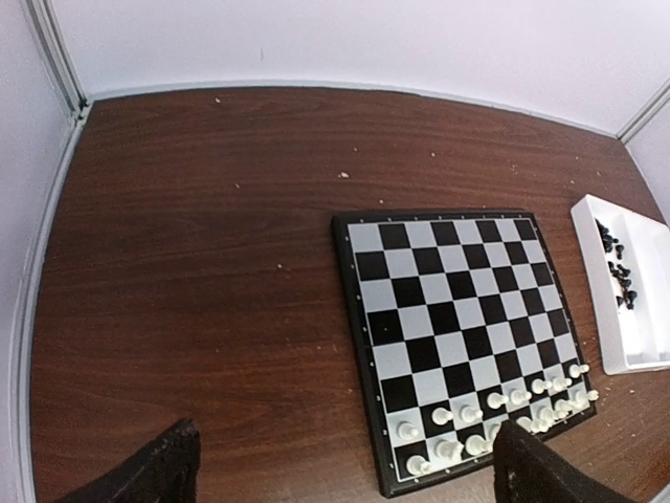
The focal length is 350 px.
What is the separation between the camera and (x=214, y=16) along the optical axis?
0.370 m

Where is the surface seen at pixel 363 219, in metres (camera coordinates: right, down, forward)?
(0.021, -0.045, 0.375)

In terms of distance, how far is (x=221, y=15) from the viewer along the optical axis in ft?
1.218

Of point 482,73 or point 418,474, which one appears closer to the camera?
point 418,474

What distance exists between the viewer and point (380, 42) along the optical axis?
1.487 feet

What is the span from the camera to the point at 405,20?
16.58 inches

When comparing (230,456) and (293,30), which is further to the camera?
(293,30)

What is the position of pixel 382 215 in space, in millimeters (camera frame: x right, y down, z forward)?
(42, -51, 382)

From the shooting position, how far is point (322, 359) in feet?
1.049

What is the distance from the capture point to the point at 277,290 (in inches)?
13.38

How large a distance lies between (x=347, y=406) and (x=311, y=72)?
0.462 m

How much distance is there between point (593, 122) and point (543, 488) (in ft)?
2.889

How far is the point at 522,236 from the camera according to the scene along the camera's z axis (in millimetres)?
413

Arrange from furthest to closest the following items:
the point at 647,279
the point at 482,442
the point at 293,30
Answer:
the point at 647,279
the point at 293,30
the point at 482,442

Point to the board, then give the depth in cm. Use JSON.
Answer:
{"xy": [461, 314], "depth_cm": 34.8}

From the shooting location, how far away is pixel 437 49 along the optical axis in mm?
472

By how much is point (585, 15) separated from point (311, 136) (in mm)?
517

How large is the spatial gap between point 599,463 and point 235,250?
1.668 feet
